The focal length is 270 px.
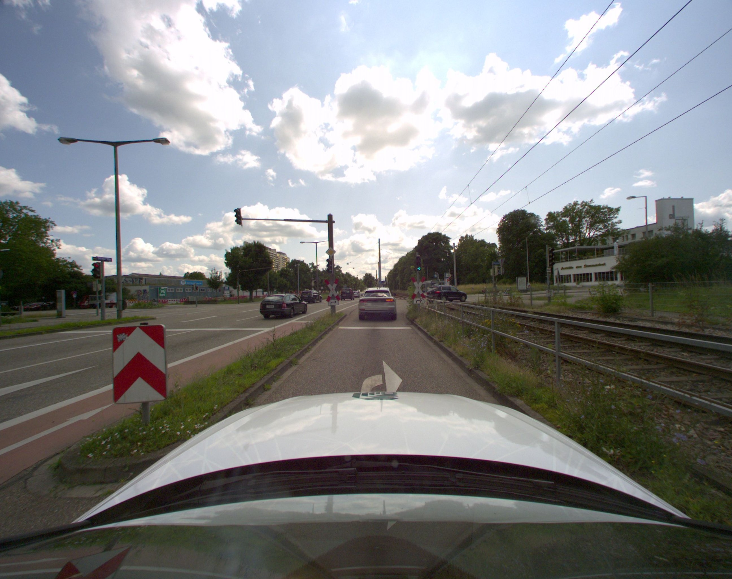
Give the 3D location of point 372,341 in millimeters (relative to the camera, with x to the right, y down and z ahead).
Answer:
(36, 1612, 8384)

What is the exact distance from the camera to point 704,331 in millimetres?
7906

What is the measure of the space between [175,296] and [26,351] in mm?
68753

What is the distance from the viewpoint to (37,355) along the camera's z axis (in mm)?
7062

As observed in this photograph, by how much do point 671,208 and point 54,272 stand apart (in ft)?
386

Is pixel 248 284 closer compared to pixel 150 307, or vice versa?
pixel 150 307

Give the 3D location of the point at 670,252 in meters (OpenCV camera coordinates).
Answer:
(16.00, -1.90, 14.66)

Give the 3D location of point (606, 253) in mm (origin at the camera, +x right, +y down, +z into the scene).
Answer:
(38047, -5498, 44283)

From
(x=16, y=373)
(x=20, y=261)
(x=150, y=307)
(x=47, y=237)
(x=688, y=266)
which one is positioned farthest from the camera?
(x=47, y=237)

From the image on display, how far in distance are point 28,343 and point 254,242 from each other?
47.2 meters

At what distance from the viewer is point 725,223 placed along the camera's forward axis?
551 inches

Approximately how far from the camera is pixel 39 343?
354 inches

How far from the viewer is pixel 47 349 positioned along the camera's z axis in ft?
25.7

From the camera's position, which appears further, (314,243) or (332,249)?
(314,243)

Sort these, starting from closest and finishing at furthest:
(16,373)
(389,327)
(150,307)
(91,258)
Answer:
1. (16,373)
2. (389,327)
3. (91,258)
4. (150,307)

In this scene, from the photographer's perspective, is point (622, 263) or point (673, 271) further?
point (622, 263)

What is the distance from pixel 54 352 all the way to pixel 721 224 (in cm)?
2783

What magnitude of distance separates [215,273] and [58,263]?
22644 mm

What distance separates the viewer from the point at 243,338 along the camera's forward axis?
363 inches

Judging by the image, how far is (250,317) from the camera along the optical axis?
16697 mm

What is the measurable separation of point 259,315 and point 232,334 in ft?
25.0

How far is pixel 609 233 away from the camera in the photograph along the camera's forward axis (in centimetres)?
5999

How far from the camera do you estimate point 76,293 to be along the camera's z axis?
46997 millimetres
